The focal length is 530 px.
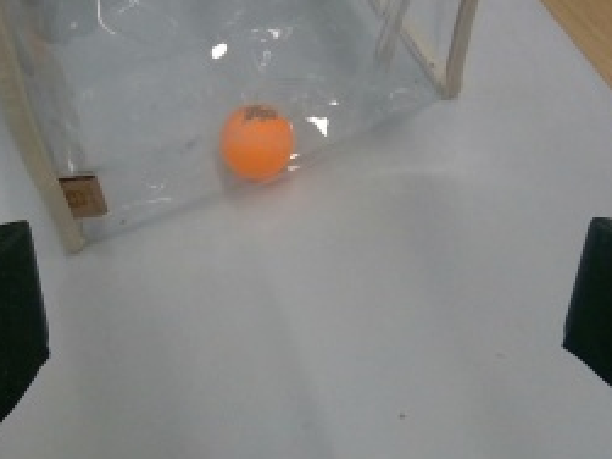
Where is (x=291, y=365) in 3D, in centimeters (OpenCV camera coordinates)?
(-0.8, 6.8, 26.5)

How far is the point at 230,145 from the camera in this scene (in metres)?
0.283

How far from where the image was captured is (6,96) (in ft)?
0.633

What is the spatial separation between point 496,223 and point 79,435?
24.4cm

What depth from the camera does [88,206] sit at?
10.27 inches

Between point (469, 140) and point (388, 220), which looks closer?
point (388, 220)

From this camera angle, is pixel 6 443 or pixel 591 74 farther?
pixel 591 74

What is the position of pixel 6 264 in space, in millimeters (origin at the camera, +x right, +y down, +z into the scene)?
(-44, 5, 74)

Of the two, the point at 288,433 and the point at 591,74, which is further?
the point at 591,74

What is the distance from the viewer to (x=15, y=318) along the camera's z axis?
76mm

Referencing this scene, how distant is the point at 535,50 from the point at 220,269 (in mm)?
241

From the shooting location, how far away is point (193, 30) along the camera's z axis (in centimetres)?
34.9

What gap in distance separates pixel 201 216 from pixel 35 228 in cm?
9.5

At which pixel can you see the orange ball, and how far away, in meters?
[259,142], 0.281 meters

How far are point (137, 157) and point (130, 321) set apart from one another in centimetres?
9.9

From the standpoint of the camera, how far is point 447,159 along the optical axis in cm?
31.5

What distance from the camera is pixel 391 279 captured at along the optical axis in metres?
0.285

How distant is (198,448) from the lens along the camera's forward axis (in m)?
0.248
